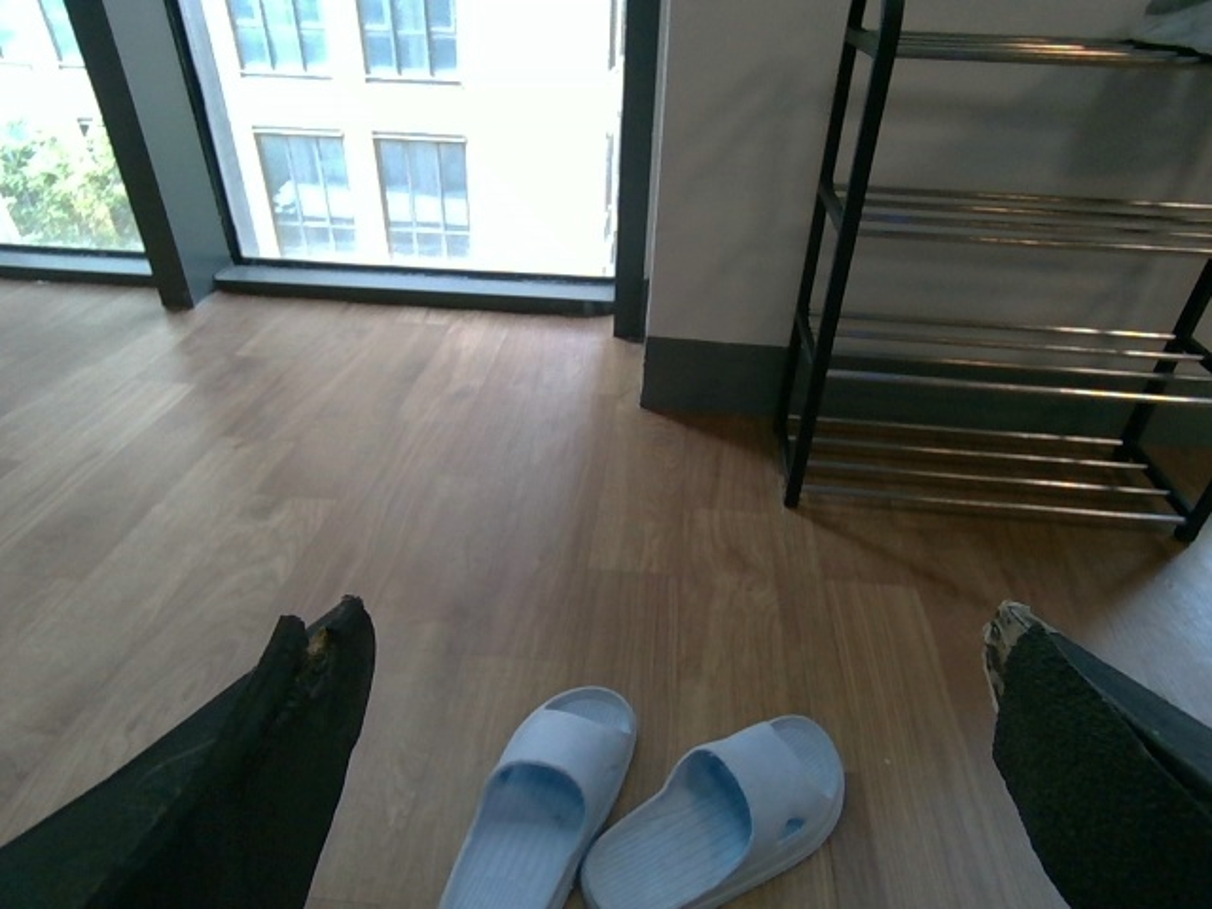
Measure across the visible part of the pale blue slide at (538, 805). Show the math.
Real size ≈ 9.3 cm
Endpoints: (487, 780), (596, 834)
Size in pixels = √((596 - 487)² + (834 - 780)²) = 122 px
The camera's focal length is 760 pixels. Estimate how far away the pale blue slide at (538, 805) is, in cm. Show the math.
Depth = focal length × real size / size in pixels = 760 × 9.3 / 122 = 57.9 cm
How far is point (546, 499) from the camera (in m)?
0.924
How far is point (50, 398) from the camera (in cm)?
109.6
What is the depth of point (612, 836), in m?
0.561
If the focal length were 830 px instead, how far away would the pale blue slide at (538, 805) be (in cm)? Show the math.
Depth = focal length × real size / size in pixels = 830 × 9.3 / 122 = 63.3 cm
